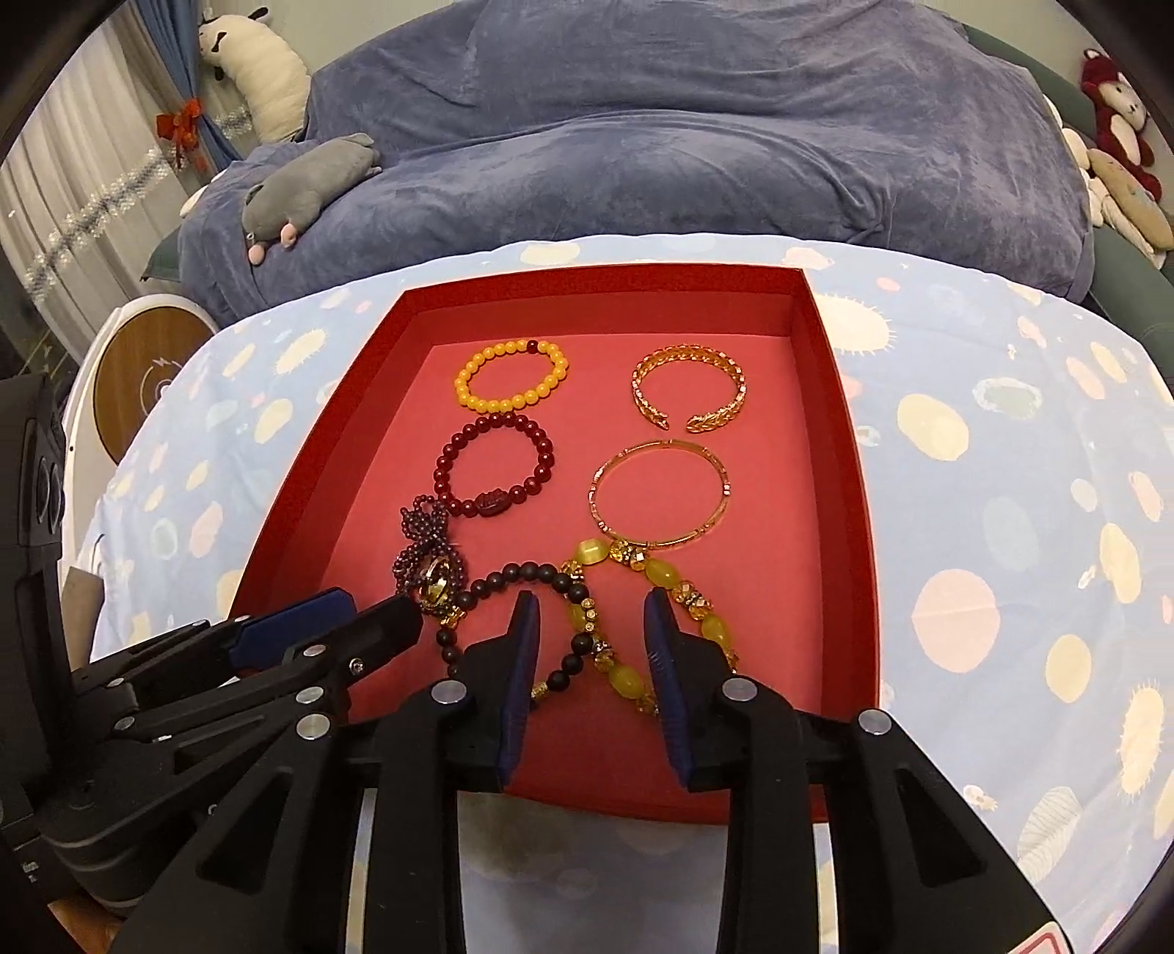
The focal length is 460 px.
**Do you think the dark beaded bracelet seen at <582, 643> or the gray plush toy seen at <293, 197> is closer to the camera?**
dark beaded bracelet

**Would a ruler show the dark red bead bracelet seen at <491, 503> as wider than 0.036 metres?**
Yes

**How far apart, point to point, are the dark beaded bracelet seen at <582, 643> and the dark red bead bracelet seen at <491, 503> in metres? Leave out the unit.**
0.079

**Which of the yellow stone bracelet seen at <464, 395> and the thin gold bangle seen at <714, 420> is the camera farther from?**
yellow stone bracelet

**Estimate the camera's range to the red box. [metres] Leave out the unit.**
0.168

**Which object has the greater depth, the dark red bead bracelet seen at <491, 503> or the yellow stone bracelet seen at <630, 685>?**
dark red bead bracelet

